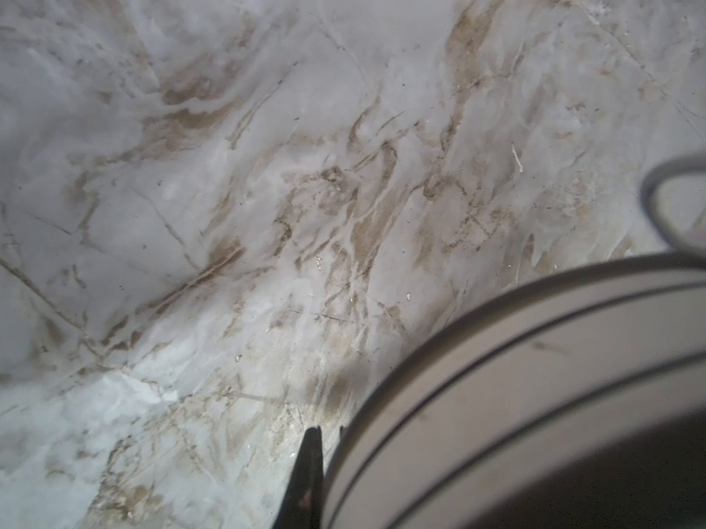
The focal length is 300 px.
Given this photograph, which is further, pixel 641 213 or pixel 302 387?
pixel 641 213

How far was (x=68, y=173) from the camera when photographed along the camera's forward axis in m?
0.126

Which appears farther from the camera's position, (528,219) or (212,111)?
(528,219)

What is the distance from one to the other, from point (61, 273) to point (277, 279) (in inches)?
3.80

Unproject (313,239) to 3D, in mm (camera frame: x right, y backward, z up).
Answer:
(-22, -162, 12)

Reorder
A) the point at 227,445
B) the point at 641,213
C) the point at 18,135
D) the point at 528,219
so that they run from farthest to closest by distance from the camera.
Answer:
the point at 641,213
the point at 528,219
the point at 227,445
the point at 18,135

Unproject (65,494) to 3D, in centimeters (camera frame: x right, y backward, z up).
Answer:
(-14.0, -13.1, -10.4)

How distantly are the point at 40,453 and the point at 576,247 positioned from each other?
33.6 cm

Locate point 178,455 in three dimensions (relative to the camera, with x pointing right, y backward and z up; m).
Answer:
(-0.092, -0.146, -0.094)

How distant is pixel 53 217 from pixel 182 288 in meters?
0.060

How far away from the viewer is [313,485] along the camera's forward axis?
7.0 centimetres

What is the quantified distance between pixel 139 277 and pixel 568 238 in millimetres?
270

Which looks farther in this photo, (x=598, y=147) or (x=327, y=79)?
(x=598, y=147)

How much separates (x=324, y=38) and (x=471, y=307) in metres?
0.169

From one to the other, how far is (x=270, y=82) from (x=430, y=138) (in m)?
0.094

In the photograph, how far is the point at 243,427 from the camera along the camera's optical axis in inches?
6.15

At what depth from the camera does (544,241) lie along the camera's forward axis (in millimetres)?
215

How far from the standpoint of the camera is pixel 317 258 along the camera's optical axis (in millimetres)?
163

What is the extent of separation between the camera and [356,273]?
0.171 metres

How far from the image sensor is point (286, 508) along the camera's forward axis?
0.063m

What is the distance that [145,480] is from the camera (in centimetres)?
14.2

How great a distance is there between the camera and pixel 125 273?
13.4cm

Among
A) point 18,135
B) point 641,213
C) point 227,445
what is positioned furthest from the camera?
point 641,213
